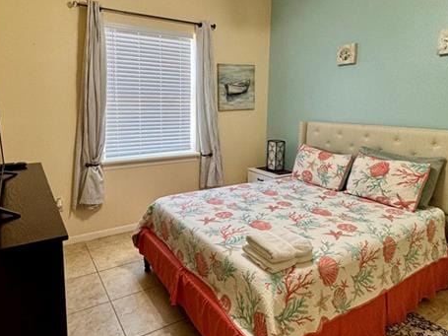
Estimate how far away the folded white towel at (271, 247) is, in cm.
144.2
